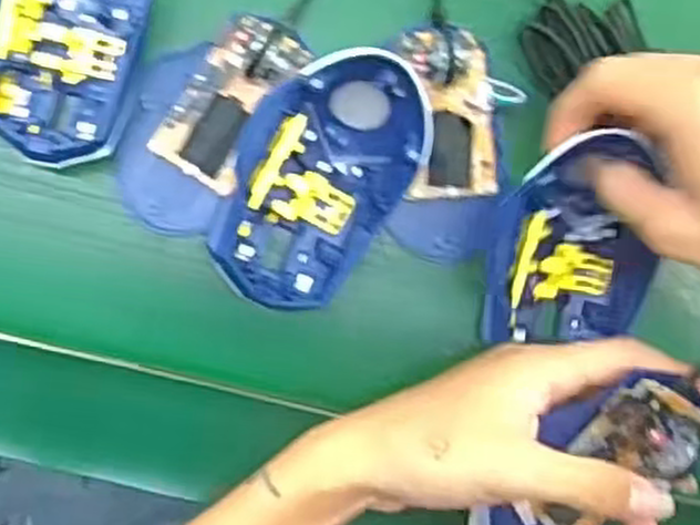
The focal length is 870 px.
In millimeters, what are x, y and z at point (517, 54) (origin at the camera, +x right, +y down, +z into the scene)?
(81, -100, 412)

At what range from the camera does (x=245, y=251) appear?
15.20 inches

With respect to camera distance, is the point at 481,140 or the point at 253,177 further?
the point at 481,140

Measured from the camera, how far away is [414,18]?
0.421 m

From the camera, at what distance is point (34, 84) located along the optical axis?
377 mm

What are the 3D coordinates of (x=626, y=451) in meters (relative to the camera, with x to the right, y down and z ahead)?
(0.109, 0.074, 0.356)

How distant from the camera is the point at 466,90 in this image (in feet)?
1.338

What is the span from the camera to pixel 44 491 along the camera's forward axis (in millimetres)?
502

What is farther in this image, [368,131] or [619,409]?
[368,131]

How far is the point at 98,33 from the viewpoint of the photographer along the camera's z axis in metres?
0.378

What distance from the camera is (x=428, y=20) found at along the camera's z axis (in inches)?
16.14

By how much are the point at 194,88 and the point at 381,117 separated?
0.086m

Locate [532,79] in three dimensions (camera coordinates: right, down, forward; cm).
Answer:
(8.7, -8.8, 41.1)

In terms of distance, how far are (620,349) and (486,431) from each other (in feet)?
0.227

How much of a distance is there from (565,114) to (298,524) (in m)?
0.197

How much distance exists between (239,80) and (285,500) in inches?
7.23

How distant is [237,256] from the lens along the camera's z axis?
382 millimetres

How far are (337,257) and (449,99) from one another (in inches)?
3.70

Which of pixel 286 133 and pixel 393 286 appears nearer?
pixel 286 133

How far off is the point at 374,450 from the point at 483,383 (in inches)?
1.96

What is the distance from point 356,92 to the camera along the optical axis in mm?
391
